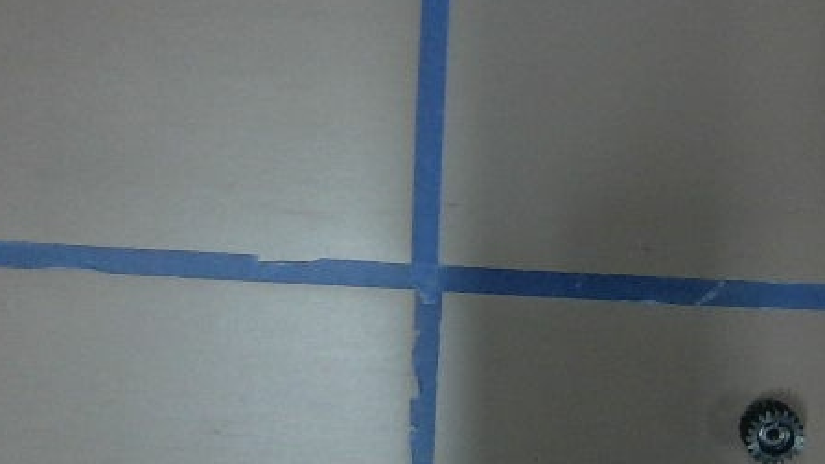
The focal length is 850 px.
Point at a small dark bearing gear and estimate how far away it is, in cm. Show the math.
Location: (772, 428)
Opposite edges: (747, 409), (794, 456)
Size in the image = sqrt((794 - 747)^2 + (456 - 409)^2) = 66 px
Real size ≈ 2.3 cm
Depth = focal length * real size / size in the image = 850 * 2.3 / 66 = 29.6 cm
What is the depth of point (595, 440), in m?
0.321
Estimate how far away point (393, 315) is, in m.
0.315
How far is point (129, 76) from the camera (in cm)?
30.4
